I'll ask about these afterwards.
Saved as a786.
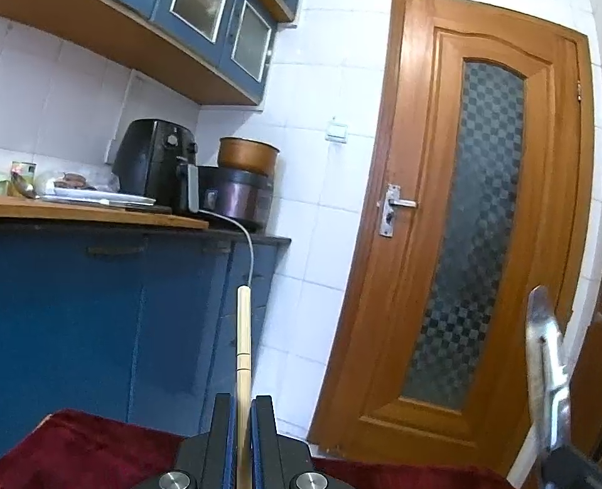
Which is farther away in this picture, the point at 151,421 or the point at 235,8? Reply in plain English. Out of the point at 151,421 and the point at 235,8, the one further from the camera is the point at 235,8.
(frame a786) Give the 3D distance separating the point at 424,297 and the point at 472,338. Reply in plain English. The point at 424,297 and the point at 472,338 sit about 0.24 metres from each other.
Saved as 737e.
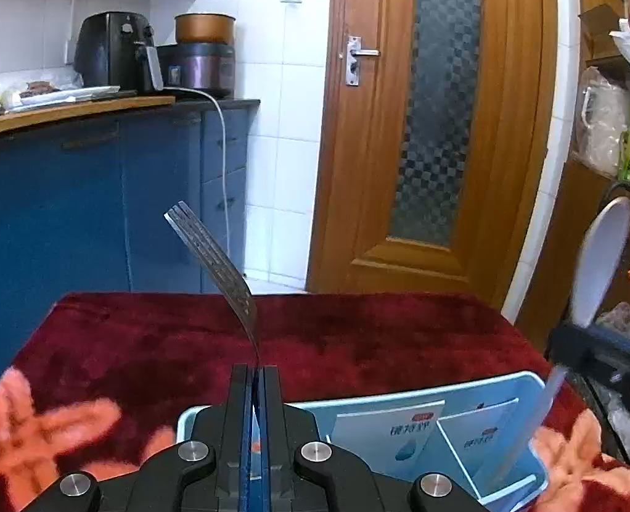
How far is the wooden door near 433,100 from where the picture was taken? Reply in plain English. The camera is separated from the wooden door near 433,100 by 1.23 metres.
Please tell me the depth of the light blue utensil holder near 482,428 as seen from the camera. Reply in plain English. Relative to the camera, the light blue utensil holder near 482,428 sits at a depth of 0.19 metres.
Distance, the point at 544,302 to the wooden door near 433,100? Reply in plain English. distance from the point at 544,302 to the wooden door near 433,100 is roughly 0.80 metres
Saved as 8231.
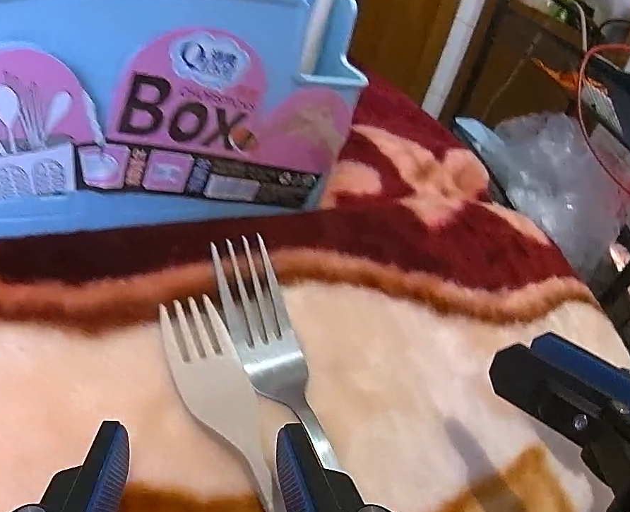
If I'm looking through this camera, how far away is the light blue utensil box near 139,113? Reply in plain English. From the viewpoint of this photo, the light blue utensil box near 139,113 is 0.15 metres away.
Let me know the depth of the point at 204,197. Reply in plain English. The camera sees the point at 204,197 at a depth of 0.20 metres.
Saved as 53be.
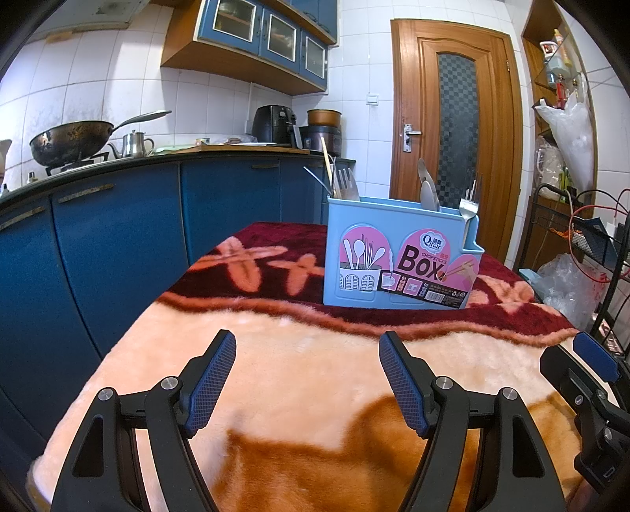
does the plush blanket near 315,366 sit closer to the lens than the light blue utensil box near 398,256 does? yes
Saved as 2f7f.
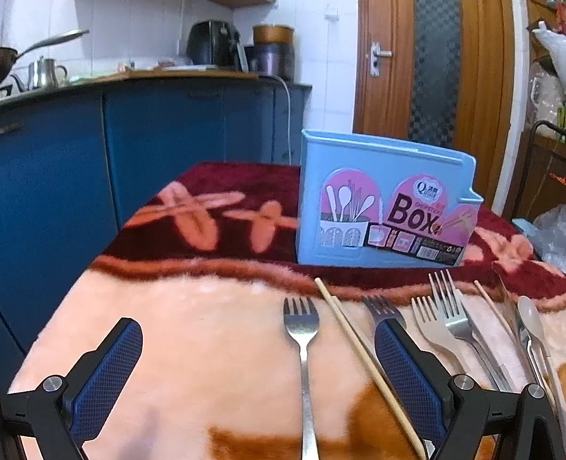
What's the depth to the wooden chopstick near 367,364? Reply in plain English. The camera's distance to the wooden chopstick near 367,364 comes out to 0.16 metres.
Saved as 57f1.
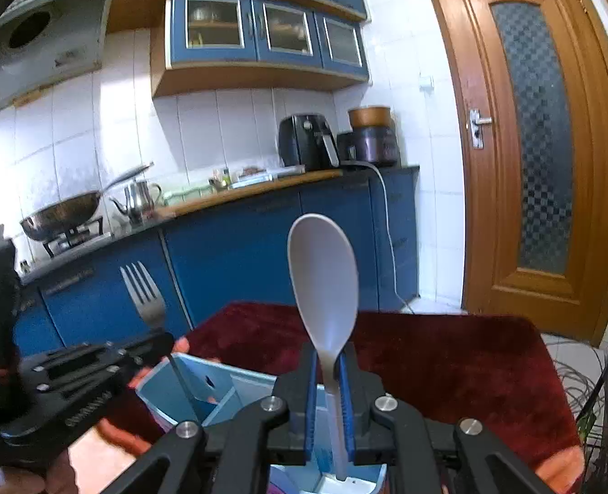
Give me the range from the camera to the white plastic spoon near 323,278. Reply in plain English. Relative to the camera, the white plastic spoon near 323,278 sits at a depth of 0.12 metres.
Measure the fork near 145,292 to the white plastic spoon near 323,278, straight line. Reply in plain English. As the crow flies, the fork near 145,292 to the white plastic spoon near 323,278 is 0.15 metres.
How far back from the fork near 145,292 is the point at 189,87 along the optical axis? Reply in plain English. The point at 189,87 sits deeper in the scene than the fork near 145,292, by 0.83 metres.
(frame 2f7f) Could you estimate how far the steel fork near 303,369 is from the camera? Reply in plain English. Looking through the camera, the steel fork near 303,369 is about 0.16 metres away.
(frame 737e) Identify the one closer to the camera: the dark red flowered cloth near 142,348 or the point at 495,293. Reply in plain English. The nearer to the camera, of the dark red flowered cloth near 142,348 and the point at 495,293, is the dark red flowered cloth near 142,348.
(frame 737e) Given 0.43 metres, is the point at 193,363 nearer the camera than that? yes
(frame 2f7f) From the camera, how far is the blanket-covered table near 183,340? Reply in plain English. The distance between the lens and the blanket-covered table near 183,340 is 0.17 metres.
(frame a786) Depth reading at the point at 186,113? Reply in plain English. The camera's distance to the point at 186,113 comes out to 1.57 metres.
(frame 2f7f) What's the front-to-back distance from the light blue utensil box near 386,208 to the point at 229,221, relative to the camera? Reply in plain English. From the viewpoint, the point at 229,221 is farther than the light blue utensil box near 386,208 by approximately 0.09 metres.
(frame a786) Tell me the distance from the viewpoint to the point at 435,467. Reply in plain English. The distance from the camera to the point at 435,467 is 0.40 metres.
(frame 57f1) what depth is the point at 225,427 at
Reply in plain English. From the lens, the point at 225,427 is about 0.07 metres away.
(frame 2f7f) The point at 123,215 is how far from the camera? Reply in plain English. Seen from the camera, the point at 123,215 lies at a depth of 0.67 metres.
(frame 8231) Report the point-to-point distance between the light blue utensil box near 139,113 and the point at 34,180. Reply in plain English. The 3D distance between the light blue utensil box near 139,113 and the point at 34,180 comes to 0.05 metres.
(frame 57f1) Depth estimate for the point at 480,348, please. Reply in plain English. The distance from the camera to the point at 480,348 is 0.30 metres.
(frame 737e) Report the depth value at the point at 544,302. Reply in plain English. The depth of the point at 544,302 is 1.17 metres.
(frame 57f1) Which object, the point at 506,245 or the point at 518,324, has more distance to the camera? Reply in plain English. In terms of distance to the camera, between the point at 506,245 and the point at 518,324 the larger belongs to the point at 506,245.
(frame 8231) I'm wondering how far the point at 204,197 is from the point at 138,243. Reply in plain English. The vector from the point at 138,243 to the point at 204,197 has a length of 0.04 metres.
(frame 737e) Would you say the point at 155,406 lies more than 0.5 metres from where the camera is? no
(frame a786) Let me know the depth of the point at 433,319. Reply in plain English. Relative to the camera, the point at 433,319 sits at a depth of 1.29 metres.
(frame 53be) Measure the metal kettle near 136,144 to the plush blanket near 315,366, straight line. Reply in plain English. The distance from the metal kettle near 136,144 to the plush blanket near 315,366 is 1.07 metres.
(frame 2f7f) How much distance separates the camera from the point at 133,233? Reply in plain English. Relative to the camera, the point at 133,233 sits at a depth of 0.29 metres.
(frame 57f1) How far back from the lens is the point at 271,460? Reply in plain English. The estimated depth of the point at 271,460 from the camera is 0.06 metres.
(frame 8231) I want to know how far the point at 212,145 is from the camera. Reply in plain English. The z-distance from the camera to the point at 212,145 is 0.18 metres.
